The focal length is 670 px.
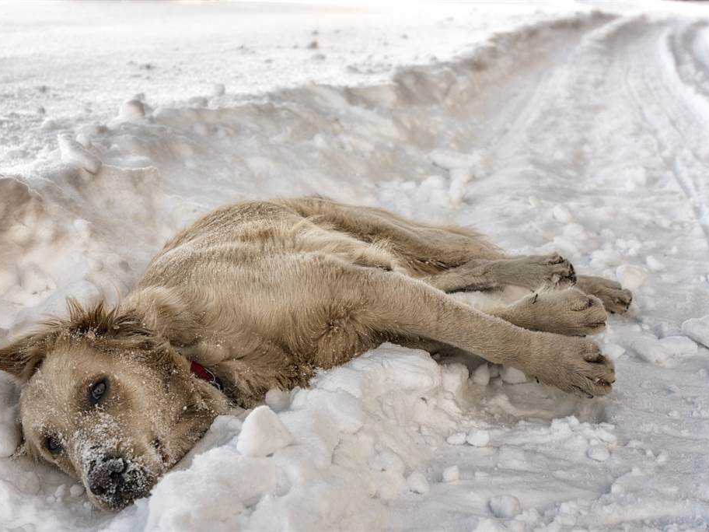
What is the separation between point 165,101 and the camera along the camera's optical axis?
602 centimetres

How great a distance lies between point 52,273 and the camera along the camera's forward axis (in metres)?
3.54

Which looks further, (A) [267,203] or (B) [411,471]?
(A) [267,203]

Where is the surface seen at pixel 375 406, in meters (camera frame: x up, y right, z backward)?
(-0.56, 0.08, -2.70)

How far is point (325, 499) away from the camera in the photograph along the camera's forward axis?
2.11 metres

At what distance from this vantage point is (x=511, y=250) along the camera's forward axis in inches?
175

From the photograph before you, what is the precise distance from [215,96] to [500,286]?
351cm

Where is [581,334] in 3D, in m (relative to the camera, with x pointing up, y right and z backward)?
(-0.34, 1.15, -3.43)

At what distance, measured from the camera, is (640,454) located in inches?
100

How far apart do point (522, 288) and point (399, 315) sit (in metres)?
1.12

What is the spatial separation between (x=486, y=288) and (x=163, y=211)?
217 centimetres

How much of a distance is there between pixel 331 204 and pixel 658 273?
79.4 inches

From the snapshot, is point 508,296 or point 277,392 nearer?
point 277,392

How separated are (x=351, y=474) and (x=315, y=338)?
0.88 m

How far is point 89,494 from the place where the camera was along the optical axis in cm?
242

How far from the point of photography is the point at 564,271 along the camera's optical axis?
3.74 metres

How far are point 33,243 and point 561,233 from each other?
3273 millimetres

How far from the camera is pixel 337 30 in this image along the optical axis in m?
11.4

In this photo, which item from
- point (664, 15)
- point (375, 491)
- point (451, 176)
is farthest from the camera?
point (664, 15)

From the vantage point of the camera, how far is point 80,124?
525cm

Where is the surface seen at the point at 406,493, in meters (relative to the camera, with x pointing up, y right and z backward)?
(-0.80, 0.18, -2.37)

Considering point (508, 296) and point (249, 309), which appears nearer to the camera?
point (249, 309)

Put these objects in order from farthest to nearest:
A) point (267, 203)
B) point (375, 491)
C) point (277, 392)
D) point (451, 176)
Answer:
point (451, 176) → point (267, 203) → point (277, 392) → point (375, 491)
